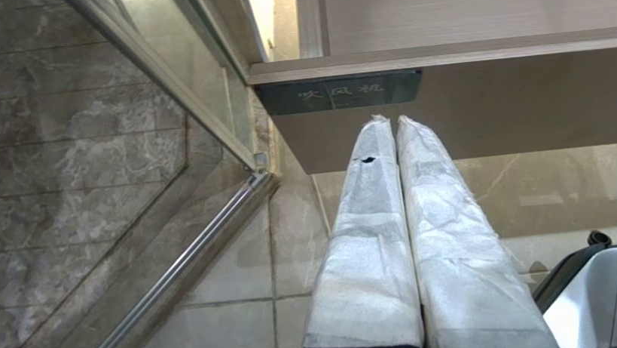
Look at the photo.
(1) distance camera the spot at pixel (160,119)
Roughly is fine.
Solution: Somewhere near 59 centimeters.
(2) Depth reading at the spot at pixel (251,242)? Roughly is fine.
Solution: I'd estimate 56 centimeters.
(3) If you stretched a string from the spot at pixel (251,242) straight to the spot at pixel (295,339), how long would it be? Roughly is fine.
Solution: approx 12 centimeters
(4) Is it the spot at pixel (226,131) or the spot at pixel (335,95) that's closer to the camera?
Solution: The spot at pixel (335,95) is closer to the camera.
(5) How far away from the viewer does the spot at pixel (295,339) sit? Roughly is fine.
Solution: About 54 centimeters from the camera.
(6) Can you tell how far the spot at pixel (19,158) is from the camera? Roughly is fine.
Solution: Its depth is about 58 centimeters.
(7) Can you tell how far the spot at pixel (56,214) is from the camera? Roughly is fine.
Solution: Approximately 56 centimeters.
